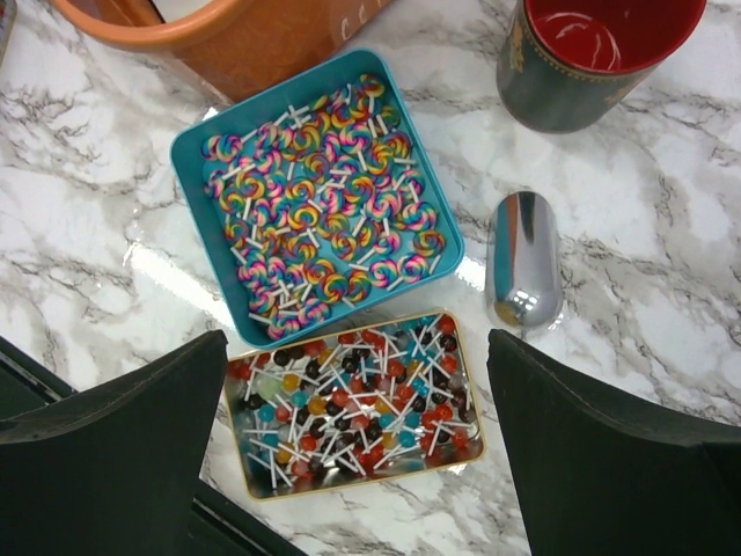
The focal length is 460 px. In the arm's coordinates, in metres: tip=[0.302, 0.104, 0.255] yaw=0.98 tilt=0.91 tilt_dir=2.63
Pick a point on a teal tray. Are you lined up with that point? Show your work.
Teal tray: pixel (332, 74)
Spot straight below the gripper: (397, 313)
Gap right in the picture ≈ -0.046 m
Gap up in the picture ≈ 0.192 m
Picture right, in the arm's axes = (cos(yaw), sin(yaw)) = (cos(0.98), sin(0.98)) = (0.557, 0.830)
Picture up, in the arm's axes = (-sin(yaw), cos(yaw)) = (-0.830, 0.557)
Move = gap right × picture right + gap up × picture up = -0.046 × (0.557, 0.830) + 0.192 × (-0.830, 0.557) = (-0.185, 0.069) m
Target = tip + move = (0.302, 0.104) + (-0.185, 0.069) = (0.117, 0.173) m
Distance to move = √((-0.185)² + 0.069²) = 0.197 m
Lined up (within 0.02 m)? 0.197 ≥ 0.02, so no
